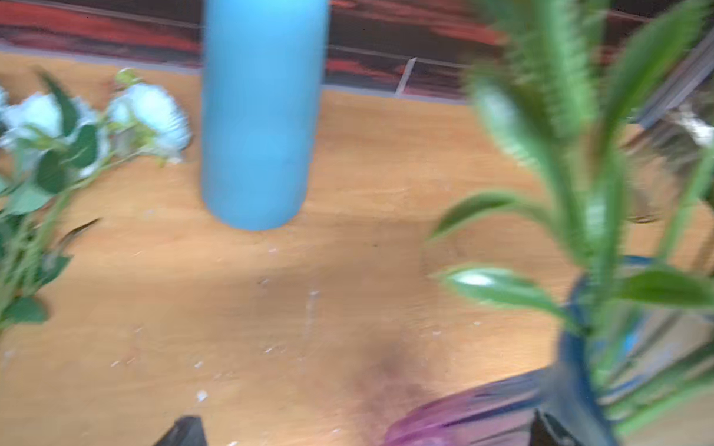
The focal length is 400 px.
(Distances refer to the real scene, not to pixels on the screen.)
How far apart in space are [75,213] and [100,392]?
144 mm

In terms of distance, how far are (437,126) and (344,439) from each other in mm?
384

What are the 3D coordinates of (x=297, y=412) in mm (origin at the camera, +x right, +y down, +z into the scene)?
(-42, 128, 290)

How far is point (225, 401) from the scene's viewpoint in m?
0.281

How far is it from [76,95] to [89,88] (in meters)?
0.014

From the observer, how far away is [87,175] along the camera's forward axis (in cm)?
33.3

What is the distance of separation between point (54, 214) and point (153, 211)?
0.229 ft

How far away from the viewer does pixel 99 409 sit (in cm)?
25.9

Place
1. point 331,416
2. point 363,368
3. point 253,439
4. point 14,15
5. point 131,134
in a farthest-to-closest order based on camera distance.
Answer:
1. point 14,15
2. point 131,134
3. point 363,368
4. point 331,416
5. point 253,439

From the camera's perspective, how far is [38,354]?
26.7 cm

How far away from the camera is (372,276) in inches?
14.66

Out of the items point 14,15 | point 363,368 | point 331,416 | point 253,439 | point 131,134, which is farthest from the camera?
point 14,15

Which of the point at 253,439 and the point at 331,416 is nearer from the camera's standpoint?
the point at 253,439

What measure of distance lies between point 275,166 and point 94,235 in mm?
159

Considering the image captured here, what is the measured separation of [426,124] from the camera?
532 mm

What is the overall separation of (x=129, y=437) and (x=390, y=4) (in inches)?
18.73

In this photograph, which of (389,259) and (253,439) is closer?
(253,439)

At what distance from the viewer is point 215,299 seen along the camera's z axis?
0.321 meters

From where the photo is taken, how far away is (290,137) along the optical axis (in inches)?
11.72

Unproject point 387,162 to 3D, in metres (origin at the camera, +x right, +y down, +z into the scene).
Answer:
(0.037, -0.068, 0.469)

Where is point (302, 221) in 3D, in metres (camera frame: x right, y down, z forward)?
(-0.053, -0.002, 0.387)

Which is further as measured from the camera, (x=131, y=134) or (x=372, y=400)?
(x=131, y=134)

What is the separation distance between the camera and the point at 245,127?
0.928 feet
